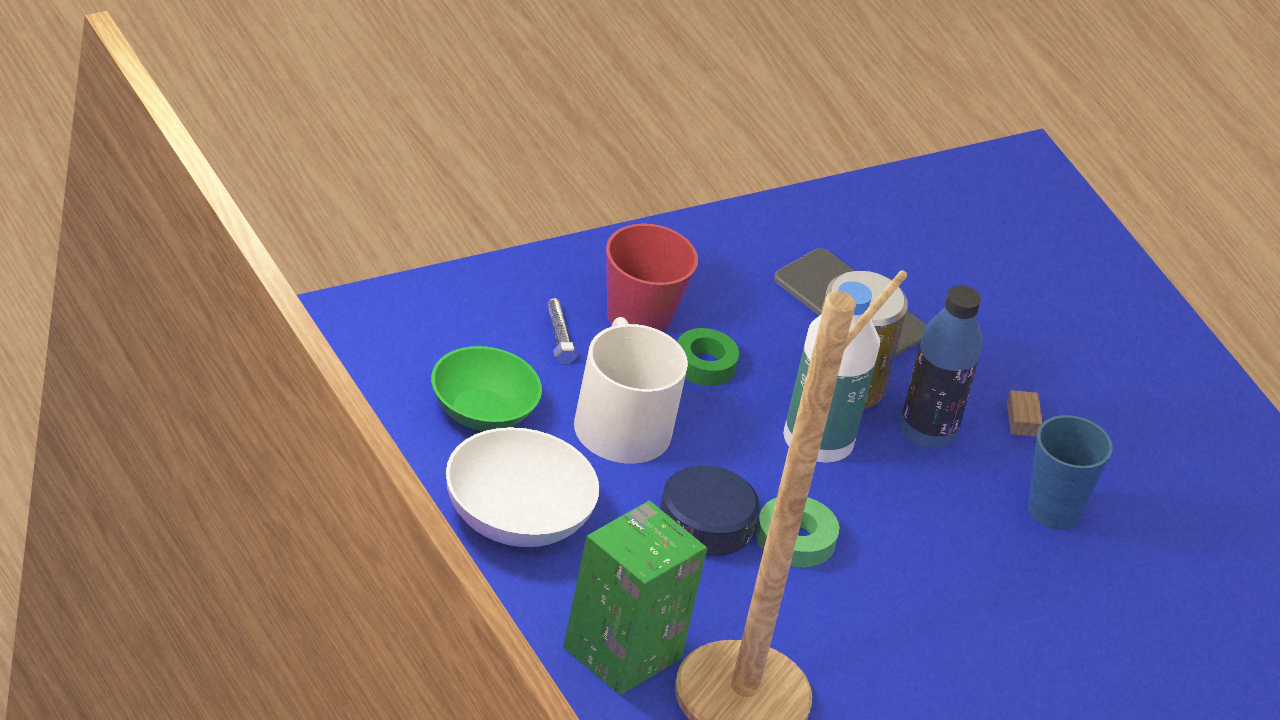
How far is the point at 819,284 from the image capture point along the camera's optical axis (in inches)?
185.37

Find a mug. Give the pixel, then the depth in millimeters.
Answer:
(630,393), 4441 millimeters

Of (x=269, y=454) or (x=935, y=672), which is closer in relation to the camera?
(x=269, y=454)

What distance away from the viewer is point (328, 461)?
3995 mm

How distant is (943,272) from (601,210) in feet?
3.65

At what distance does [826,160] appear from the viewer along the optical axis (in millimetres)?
5958

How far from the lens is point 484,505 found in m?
4.42

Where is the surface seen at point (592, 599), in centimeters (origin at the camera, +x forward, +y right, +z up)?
(425.4, -4.0, -20.0)

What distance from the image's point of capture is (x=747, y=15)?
20.148 feet

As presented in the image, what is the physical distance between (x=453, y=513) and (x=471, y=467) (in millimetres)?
46

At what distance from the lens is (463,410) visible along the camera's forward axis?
450.7 cm

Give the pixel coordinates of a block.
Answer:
[1024,413]

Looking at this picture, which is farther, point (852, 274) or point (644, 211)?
point (644, 211)

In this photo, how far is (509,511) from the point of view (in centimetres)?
442.0

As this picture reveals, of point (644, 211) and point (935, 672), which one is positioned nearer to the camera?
point (935, 672)

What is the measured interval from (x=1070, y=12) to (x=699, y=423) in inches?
72.06

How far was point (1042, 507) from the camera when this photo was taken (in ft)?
14.79

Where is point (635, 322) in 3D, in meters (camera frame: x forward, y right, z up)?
(4.609, -0.004, 0.034)

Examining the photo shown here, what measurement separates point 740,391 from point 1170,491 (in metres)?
0.40
